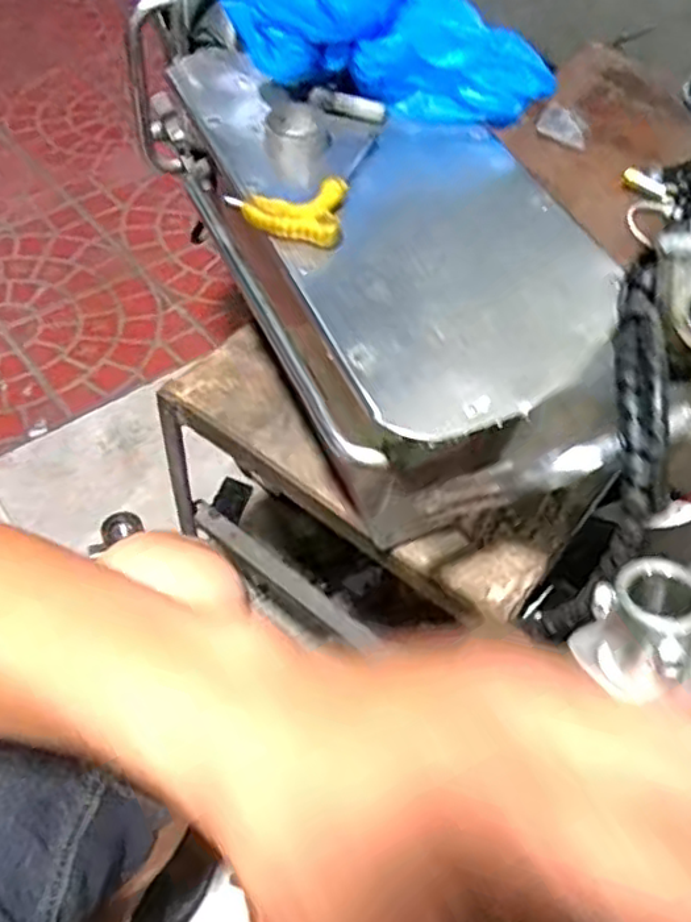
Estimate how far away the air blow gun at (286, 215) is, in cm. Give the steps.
Opposite edges: (227, 203), (346, 181)
True size ≈ 8.5 cm
Size in the image = √((346 − 227)² + (203 − 181)²) = 121 px
Focal length ≈ 780 px
Depth = focal length × true size ÷ size in the image = 780 × 8.5 ÷ 121 = 54.8 cm
